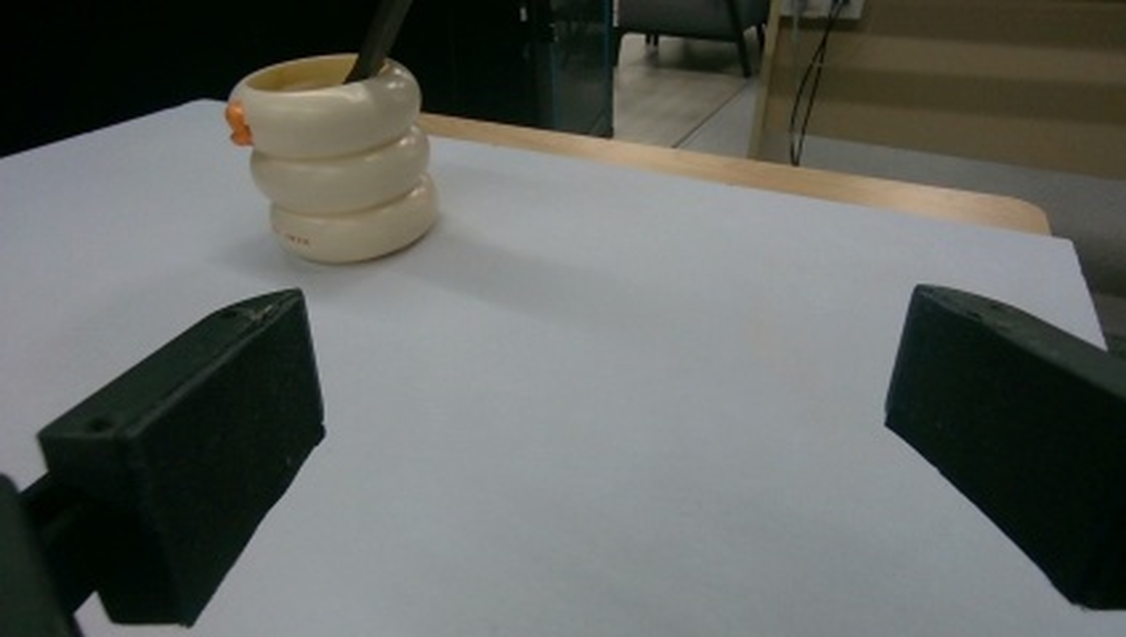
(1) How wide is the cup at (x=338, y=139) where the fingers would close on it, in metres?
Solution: about 0.094 metres
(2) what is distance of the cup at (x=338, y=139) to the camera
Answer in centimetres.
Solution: about 29.8 centimetres
